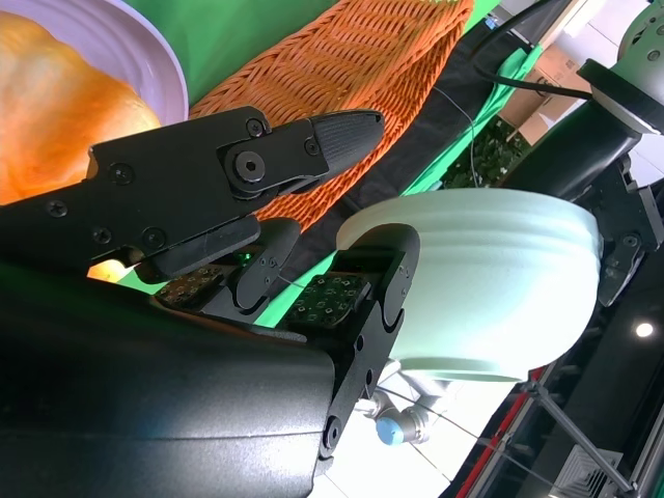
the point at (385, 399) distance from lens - 137.7 centimeters.
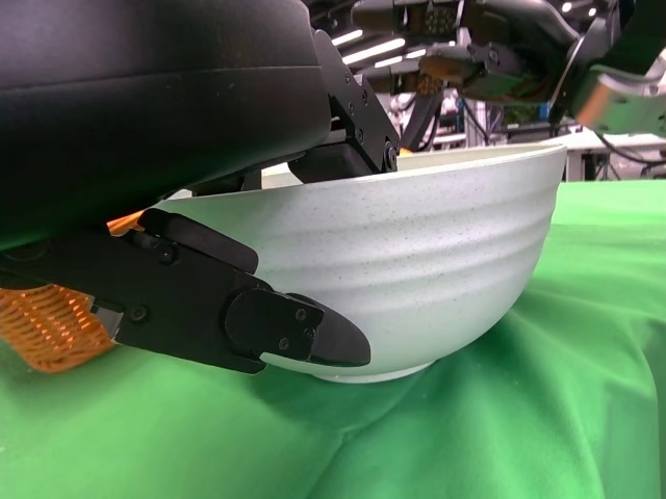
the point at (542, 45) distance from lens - 27.2 centimeters.
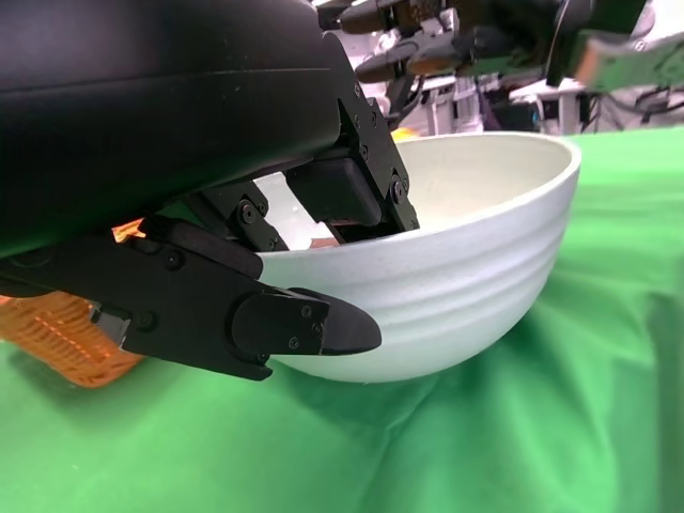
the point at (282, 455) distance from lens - 18.6 centimeters.
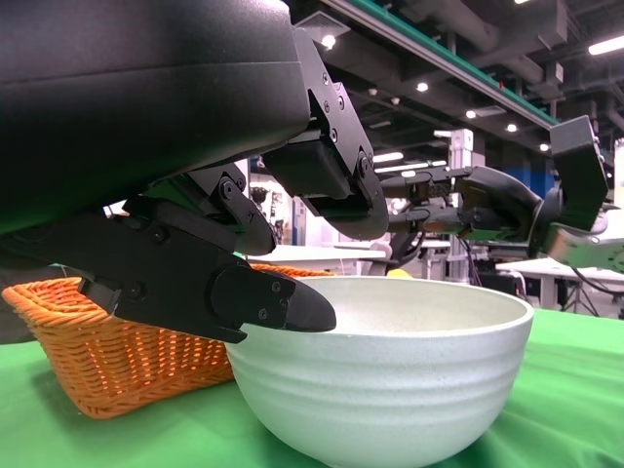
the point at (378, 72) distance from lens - 537.8 centimeters.
